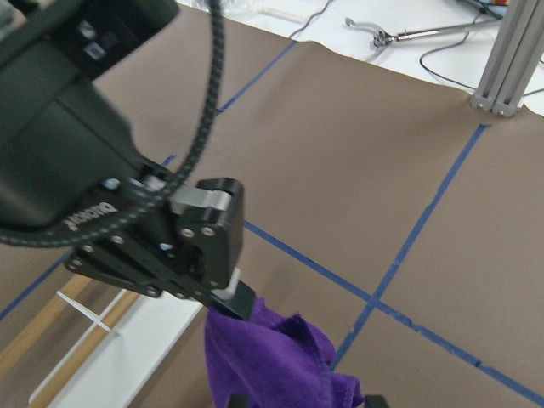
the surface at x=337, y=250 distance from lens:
529 millimetres.
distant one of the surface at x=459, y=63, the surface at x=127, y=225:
The surface at x=459, y=63.
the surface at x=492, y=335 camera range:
442 millimetres.
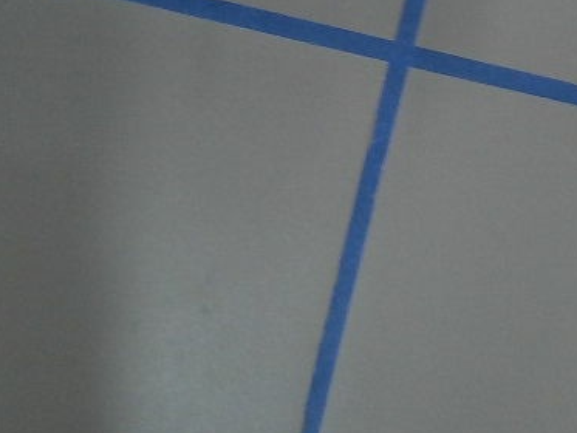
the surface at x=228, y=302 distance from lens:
340 millimetres.
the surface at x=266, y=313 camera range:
343 millimetres.
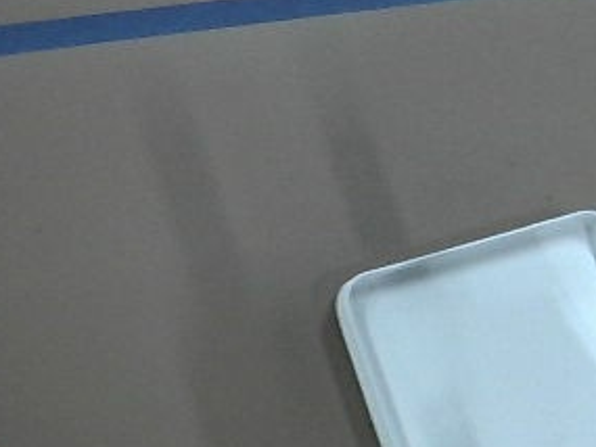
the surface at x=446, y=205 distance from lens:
344 millimetres.
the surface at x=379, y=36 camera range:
352 millimetres.
